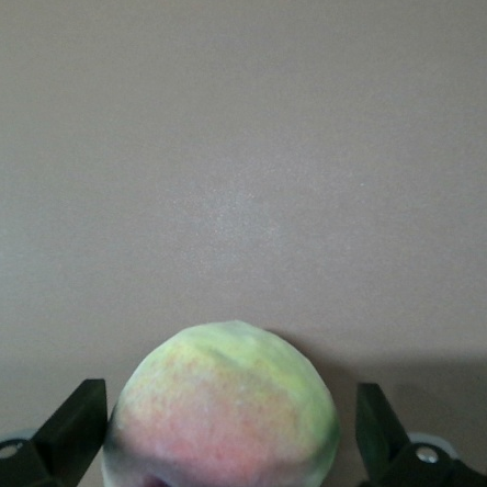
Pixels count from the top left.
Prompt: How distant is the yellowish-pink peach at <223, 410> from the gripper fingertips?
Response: Distance is 1.7 in.

